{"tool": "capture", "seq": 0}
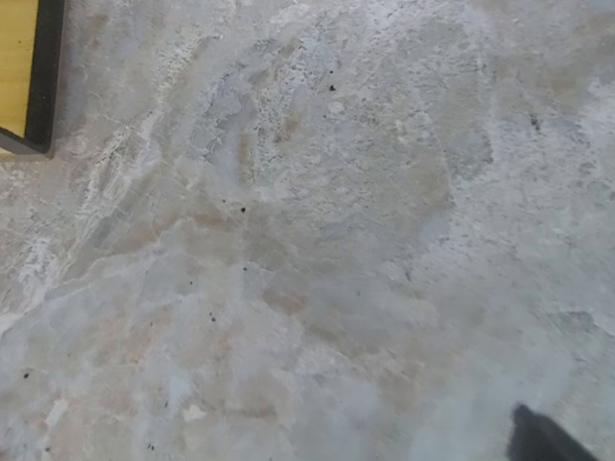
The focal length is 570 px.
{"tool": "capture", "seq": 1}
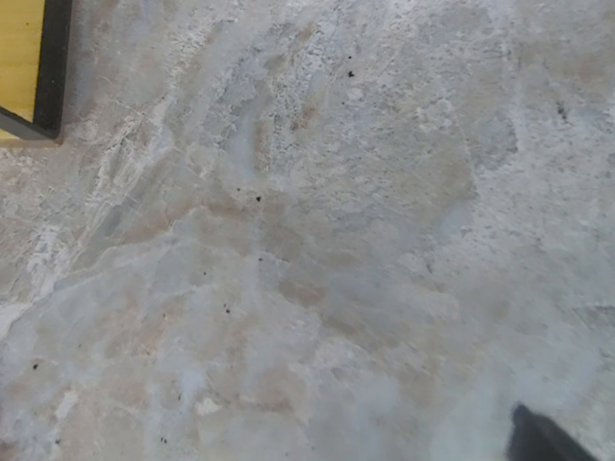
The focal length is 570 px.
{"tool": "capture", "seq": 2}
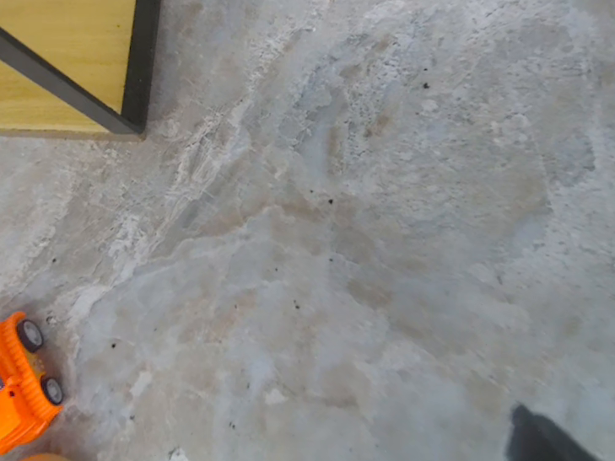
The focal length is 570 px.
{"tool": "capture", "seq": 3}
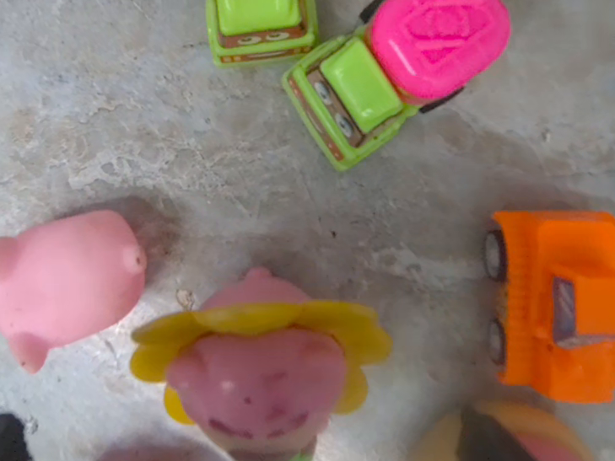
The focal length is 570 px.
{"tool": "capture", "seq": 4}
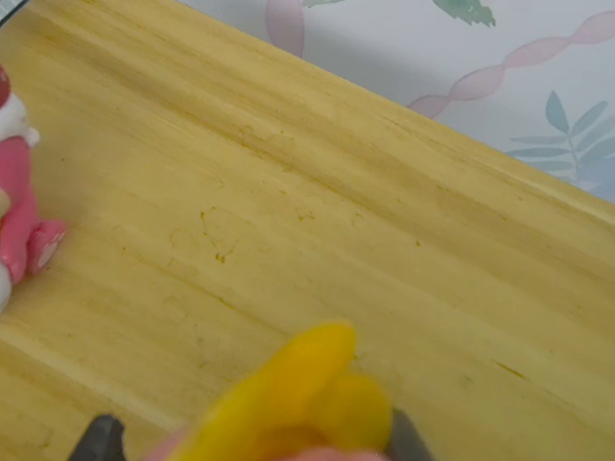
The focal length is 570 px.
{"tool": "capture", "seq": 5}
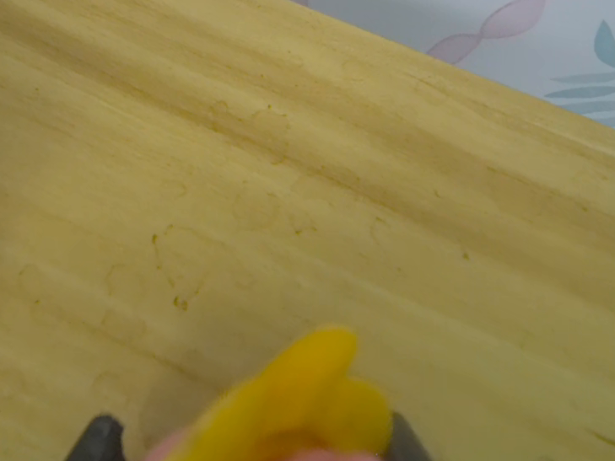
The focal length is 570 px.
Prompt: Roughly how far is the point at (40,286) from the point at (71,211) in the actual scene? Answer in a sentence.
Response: My estimate is 0.7 inches.

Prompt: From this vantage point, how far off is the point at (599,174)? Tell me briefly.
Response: About 6.8 inches from the camera.

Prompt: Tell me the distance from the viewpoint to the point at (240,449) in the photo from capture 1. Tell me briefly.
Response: Looks like 8.4 inches.

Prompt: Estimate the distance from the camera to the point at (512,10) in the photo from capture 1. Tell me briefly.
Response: Looks like 8.7 inches.

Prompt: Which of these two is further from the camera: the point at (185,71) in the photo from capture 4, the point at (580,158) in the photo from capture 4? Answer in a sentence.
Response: I think the point at (580,158) in the photo from capture 4.

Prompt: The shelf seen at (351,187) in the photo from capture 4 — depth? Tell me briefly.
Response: Estimated at 8.4 inches.

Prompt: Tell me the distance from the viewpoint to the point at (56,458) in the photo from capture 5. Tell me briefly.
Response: Approximately 4.3 inches.

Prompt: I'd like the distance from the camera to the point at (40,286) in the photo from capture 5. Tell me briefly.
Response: Around 4.7 inches.

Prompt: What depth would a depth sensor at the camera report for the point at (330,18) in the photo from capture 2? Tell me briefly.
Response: 9.5 inches, roughly.

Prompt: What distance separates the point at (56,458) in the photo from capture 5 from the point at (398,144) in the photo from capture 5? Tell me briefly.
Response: About 4.2 inches apart.

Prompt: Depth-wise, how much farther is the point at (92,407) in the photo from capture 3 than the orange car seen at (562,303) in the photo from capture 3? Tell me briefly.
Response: Roughly 1.3 inches.

